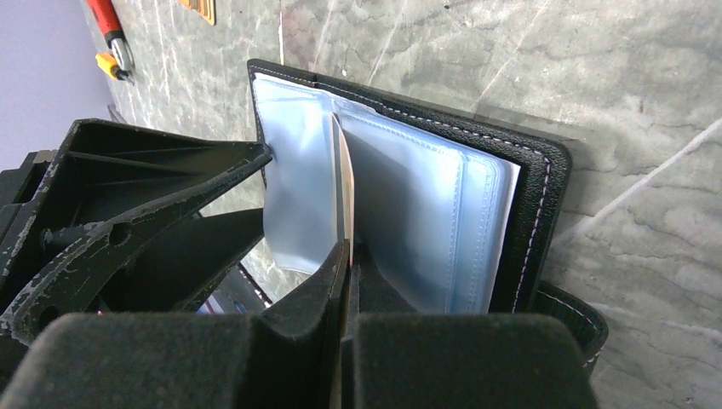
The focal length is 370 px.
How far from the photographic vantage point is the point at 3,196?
0.133 metres

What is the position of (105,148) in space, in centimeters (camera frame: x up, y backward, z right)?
(2.4, -16.2, -11.6)

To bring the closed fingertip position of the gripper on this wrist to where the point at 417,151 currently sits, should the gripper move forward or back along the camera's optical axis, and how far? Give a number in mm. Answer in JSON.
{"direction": "back", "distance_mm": 35}

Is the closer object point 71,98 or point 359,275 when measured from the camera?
point 359,275

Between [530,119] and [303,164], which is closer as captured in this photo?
[530,119]

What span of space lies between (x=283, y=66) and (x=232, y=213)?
0.093 meters

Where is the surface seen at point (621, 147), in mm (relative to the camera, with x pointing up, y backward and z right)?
(11, -77, 53)

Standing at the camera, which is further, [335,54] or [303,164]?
[303,164]

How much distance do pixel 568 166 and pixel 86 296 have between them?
14.7cm

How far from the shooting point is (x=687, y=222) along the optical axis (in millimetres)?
73

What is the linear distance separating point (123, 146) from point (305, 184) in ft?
0.272

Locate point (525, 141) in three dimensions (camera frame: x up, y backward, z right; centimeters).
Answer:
(1.5, -8.8, 3.8)

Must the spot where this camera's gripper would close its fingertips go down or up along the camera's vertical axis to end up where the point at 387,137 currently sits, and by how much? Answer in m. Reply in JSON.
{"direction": "up", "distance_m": 0.040}

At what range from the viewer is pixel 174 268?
0.185 m

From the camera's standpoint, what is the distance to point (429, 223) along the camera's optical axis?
0.383 feet

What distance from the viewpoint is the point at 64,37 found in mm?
512

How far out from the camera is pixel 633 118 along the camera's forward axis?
0.241 ft

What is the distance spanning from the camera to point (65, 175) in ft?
0.449

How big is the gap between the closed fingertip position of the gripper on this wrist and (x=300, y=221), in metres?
0.044

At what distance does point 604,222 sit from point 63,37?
68.3 centimetres

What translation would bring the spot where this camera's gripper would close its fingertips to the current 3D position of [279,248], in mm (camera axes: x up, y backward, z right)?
(-6, -51, -42)

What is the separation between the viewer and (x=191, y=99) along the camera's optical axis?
0.276 meters

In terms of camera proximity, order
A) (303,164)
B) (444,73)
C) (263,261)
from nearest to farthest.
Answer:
(444,73) → (303,164) → (263,261)

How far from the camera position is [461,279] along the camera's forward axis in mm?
112

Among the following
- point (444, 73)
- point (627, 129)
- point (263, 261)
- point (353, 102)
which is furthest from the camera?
point (263, 261)

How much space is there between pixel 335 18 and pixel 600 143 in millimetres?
94

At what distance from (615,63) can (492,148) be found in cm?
3.1
